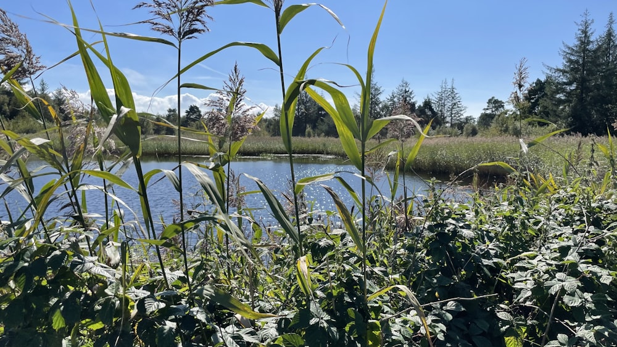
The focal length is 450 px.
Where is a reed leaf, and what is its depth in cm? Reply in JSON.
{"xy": [293, 101], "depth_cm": 192.4}
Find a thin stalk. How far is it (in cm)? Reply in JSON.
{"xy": [181, 165], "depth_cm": 172.7}
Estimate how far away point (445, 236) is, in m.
2.223
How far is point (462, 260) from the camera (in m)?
2.274
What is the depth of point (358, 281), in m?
1.896
